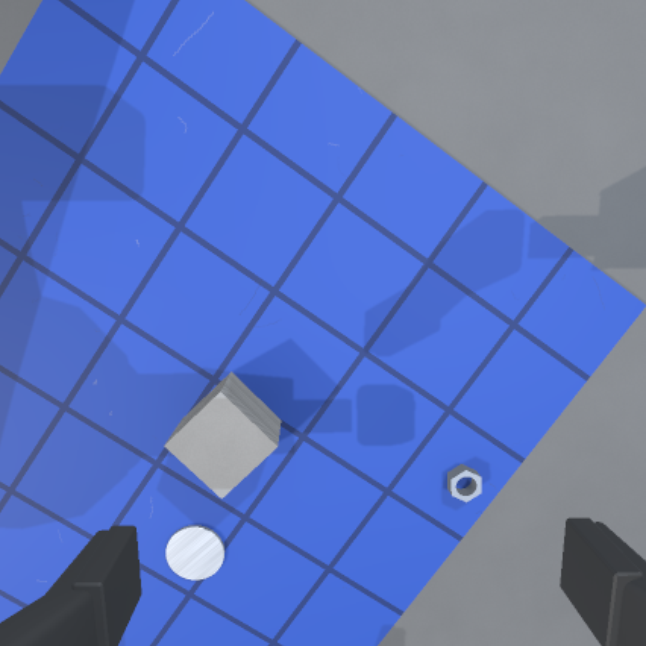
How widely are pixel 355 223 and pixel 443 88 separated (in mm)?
61

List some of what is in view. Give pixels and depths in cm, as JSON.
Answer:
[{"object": "cube", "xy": [225, 435], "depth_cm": 19.4}, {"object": "coin", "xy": [194, 552], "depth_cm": 23.0}, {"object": "nut", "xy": [463, 492], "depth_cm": 22.9}]

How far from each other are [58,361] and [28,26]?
0.415 ft

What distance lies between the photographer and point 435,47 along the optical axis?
0.20m

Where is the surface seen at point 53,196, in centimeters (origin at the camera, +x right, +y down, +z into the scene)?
(-10.4, -4.9, 20.7)

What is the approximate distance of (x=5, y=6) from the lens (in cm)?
19.8

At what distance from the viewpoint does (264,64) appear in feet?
0.67

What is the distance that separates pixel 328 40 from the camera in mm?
203

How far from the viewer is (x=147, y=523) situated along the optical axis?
0.753 ft

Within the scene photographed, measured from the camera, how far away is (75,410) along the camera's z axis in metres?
0.22

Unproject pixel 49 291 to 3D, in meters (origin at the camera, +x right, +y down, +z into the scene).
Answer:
(-0.109, -0.012, 0.213)

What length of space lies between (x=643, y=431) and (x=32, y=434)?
0.26m

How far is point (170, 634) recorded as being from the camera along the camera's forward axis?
0.782ft

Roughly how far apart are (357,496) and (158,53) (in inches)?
7.67

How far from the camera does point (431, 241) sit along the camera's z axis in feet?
0.71
